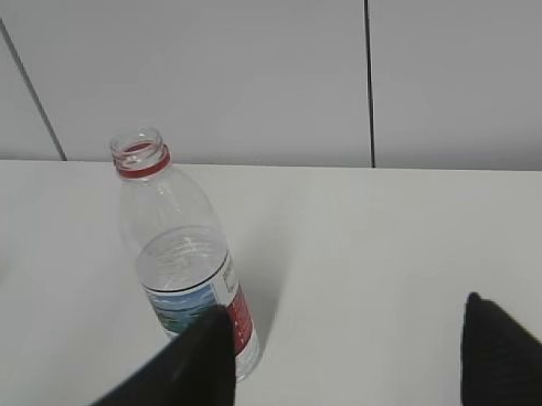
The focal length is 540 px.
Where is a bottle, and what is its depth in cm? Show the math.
Location: (182, 258)
Opposite edges: (137, 271), (226, 241)
Size in pixels = √((226 - 137)² + (271 - 241)²) = 94 px
Physical size ≈ 6.0 cm
Depth = focal length × physical size / size in pixels = 540 × 6.0 / 94 = 34.5 cm
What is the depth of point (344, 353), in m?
0.456
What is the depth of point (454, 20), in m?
0.534
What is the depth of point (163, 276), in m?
0.356
